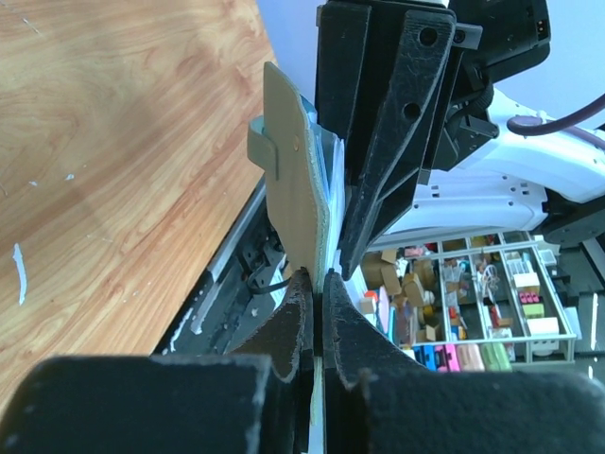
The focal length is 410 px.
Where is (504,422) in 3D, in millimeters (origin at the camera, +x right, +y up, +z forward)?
(16, -15, 30)

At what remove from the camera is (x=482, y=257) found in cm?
501.8

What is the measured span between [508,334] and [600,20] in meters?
4.374

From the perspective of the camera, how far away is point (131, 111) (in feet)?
1.114

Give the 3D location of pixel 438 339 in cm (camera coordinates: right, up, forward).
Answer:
(152.6, -125.8, 449.3)

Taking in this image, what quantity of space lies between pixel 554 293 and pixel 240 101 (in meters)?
4.868

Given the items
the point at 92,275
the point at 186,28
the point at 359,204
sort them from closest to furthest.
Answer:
the point at 359,204
the point at 92,275
the point at 186,28

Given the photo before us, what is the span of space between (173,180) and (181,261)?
7.4cm

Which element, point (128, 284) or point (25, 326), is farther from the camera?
point (128, 284)

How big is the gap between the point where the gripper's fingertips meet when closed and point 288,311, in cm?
4.7

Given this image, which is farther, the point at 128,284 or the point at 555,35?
the point at 555,35

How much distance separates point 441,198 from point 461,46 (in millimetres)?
283

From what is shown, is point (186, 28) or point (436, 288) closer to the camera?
point (186, 28)

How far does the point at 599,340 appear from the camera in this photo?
4.166m

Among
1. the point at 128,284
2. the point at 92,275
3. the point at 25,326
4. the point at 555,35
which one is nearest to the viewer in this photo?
the point at 25,326

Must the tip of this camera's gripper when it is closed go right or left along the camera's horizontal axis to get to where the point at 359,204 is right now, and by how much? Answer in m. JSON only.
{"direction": "right", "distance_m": 0.019}

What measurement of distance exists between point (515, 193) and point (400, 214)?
291 mm

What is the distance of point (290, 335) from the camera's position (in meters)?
0.088

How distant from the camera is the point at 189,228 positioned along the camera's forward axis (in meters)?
0.387

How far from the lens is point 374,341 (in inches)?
3.30

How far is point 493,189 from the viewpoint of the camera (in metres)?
0.454

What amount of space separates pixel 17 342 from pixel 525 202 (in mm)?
469

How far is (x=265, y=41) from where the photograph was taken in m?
0.641

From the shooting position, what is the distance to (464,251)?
513.0 centimetres

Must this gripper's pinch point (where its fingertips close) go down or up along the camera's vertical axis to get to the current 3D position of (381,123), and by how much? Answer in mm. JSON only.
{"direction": "up", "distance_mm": 65}

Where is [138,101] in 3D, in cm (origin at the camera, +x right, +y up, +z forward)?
(-13.7, 10.5, 34.8)

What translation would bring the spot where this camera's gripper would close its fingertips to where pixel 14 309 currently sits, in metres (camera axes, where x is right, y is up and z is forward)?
(-0.163, -0.026, 0.079)
